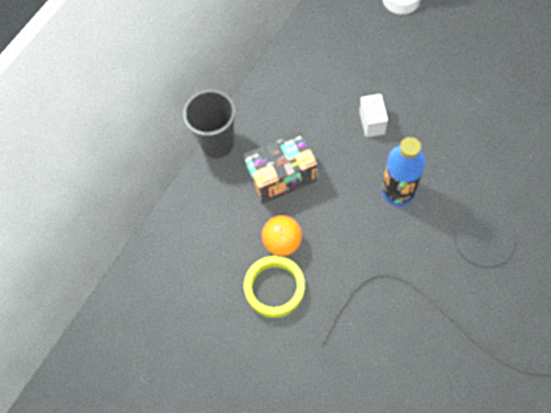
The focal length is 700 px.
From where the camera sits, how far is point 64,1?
1.068m

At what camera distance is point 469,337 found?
1093mm

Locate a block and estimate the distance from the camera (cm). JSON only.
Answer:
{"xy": [373, 116], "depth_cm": 120.1}

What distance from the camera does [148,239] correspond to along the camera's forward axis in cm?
118.8

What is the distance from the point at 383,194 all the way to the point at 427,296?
0.189 metres

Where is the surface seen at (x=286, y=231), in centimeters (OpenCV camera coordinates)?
(1.8, 4.0, 111.8)

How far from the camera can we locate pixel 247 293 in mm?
1117

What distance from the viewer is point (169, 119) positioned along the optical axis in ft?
5.198

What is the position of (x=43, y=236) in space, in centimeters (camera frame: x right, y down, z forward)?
(-44.4, 5.8, 134.2)

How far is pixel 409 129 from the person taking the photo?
1.244 meters

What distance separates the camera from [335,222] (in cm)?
118.2

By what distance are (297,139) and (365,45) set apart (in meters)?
0.282

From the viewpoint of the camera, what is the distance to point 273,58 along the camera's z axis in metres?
1.318

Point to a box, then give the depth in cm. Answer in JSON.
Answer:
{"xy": [281, 167], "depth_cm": 114.8}

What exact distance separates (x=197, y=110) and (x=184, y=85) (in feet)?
1.296

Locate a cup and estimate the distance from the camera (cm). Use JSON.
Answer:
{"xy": [211, 118], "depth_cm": 123.0}

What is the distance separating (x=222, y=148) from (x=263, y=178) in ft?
0.362
